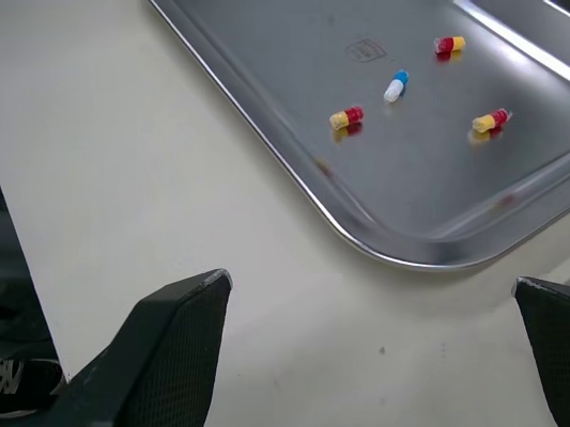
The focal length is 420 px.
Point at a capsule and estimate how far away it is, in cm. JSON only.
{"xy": [350, 116], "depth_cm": 21.3}
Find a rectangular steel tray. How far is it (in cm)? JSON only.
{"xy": [424, 196], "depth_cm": 19.5}
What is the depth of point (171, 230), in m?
0.185
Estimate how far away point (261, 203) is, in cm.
19.3
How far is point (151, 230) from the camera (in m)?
0.185
